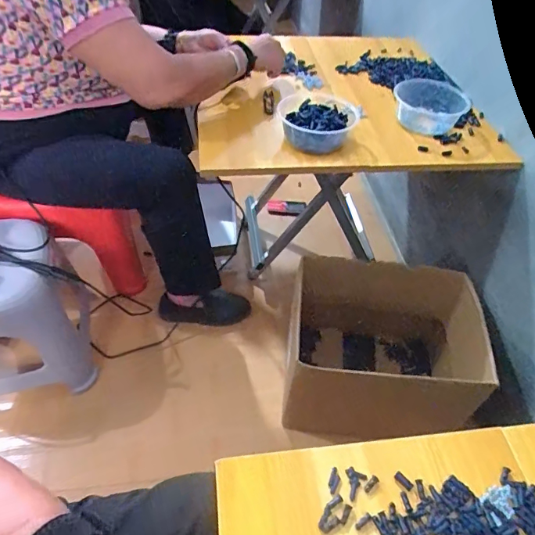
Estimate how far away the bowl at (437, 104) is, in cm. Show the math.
Endpoints: (397, 107), (471, 107)
True span ≈ 15.3 cm
Apparent span = 471 − 397 = 74 px
Focal length ≈ 440 px
Distance from the camera = focal length × true span / apparent span = 440 × 15.3 / 74 = 91.0 cm
